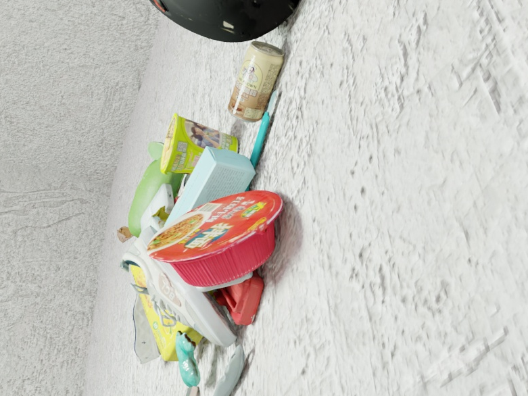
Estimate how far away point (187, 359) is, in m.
0.962
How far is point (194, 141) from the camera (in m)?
1.071
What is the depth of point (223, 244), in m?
0.800
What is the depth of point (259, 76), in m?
0.950
